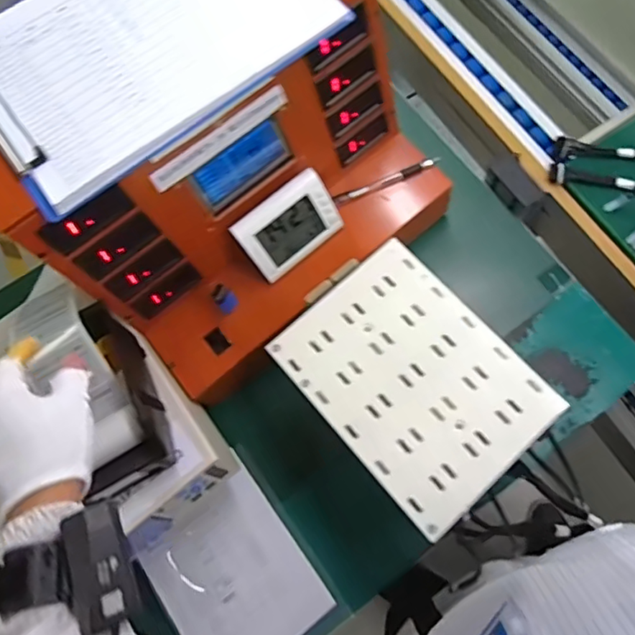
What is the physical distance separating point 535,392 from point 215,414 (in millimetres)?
364

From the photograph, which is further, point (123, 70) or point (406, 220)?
point (406, 220)

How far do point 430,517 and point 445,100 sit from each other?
23.95 inches

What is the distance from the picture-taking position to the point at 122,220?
0.545 metres

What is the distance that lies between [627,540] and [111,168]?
472 mm

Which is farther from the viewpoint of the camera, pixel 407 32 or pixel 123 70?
pixel 407 32

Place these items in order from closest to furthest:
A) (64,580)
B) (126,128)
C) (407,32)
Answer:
(64,580), (126,128), (407,32)

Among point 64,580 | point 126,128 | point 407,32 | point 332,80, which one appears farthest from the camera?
point 407,32

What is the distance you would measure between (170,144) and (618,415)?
0.875 metres

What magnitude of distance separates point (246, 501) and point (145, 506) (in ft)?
0.508

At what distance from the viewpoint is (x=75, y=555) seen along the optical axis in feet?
1.193

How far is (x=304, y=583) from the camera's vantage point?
659 mm

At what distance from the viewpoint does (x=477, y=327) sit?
0.542m

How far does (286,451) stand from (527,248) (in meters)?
0.403

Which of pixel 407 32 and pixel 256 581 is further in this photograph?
pixel 407 32

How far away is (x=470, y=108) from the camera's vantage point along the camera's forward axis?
0.773 m

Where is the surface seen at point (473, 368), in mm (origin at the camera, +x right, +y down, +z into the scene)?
(150, 48, 531)

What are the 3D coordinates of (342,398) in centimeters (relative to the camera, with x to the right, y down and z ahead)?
(2.5, 7.5, 54.3)

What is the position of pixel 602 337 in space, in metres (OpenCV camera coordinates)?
(0.356, 0.024, 0.675)

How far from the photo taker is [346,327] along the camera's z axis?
0.563m

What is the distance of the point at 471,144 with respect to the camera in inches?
32.47

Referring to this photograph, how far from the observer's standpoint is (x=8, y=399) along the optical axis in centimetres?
43.2

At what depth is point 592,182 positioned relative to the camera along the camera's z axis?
0.695m
